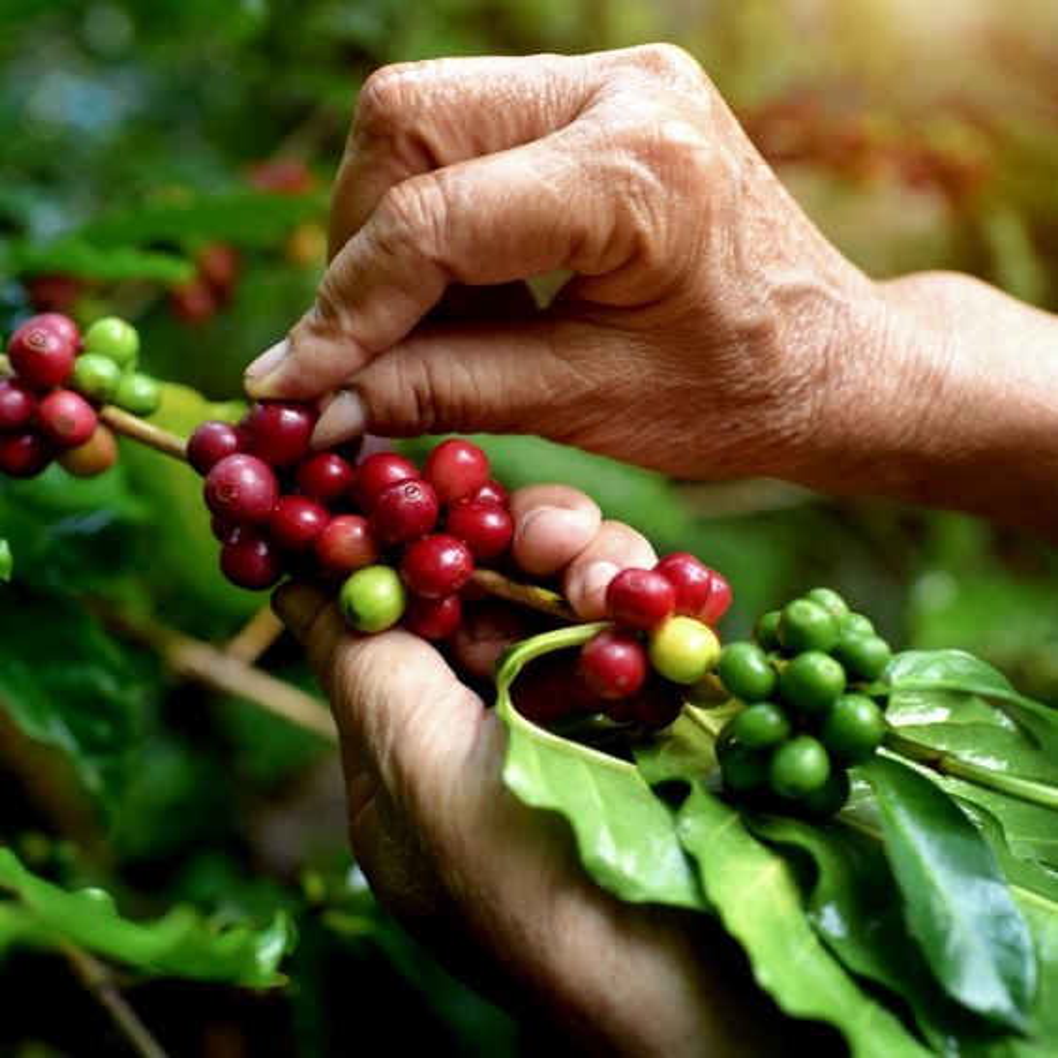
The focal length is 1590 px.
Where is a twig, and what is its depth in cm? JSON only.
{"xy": [222, 672], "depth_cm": 47.4}
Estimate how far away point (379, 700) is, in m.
0.298
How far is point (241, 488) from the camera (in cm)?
30.3
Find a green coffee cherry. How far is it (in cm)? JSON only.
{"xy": [372, 599], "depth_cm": 30.3}
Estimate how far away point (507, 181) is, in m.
0.311
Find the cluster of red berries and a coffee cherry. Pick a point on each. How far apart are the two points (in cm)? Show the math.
Cluster of red berries: pixel (349, 516), depth ≈ 31.0 cm
Coffee cherry: pixel (241, 490), depth ≈ 30.3 cm
Offset across the image ≈ 2.1 cm
Depth offset = 31.0 − 30.3 = 0.7 cm
Distance = √(offset across the image² + depth offset²) = √(2.1² + 0.7²) = 2.2 cm
